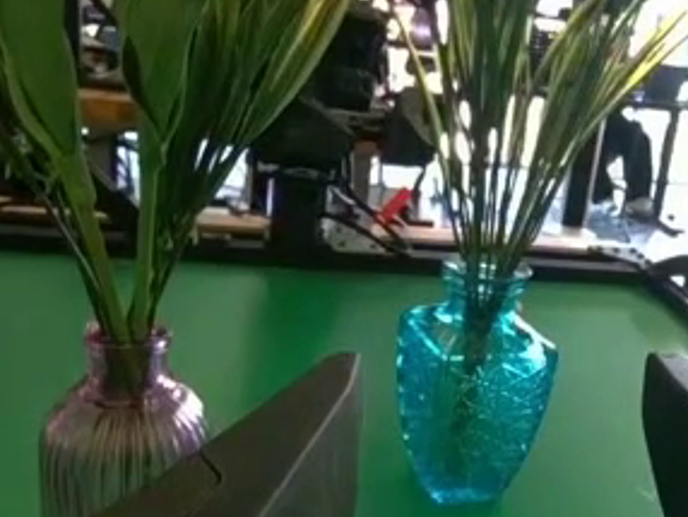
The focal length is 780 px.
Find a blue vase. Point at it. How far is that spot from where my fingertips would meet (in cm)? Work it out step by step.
Where the fingertips would meet: at (523, 396), depth ≈ 10.9 cm
Blue vase: at (477, 359), depth ≈ 38.5 cm
Ahead = object depth - fingertip depth = 38.5 - 10.9 = 27.6 cm
Right of the fingertips ≈ 0.4 cm
Down from the fingertips ≈ 2.9 cm
Straight-line distance = √(ahead² + right² + down²) = √(27.6² + 0.4² + 2.9²) = 27.8 cm
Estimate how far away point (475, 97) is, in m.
0.33
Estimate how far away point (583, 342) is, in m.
0.66
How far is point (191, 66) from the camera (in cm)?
24.3
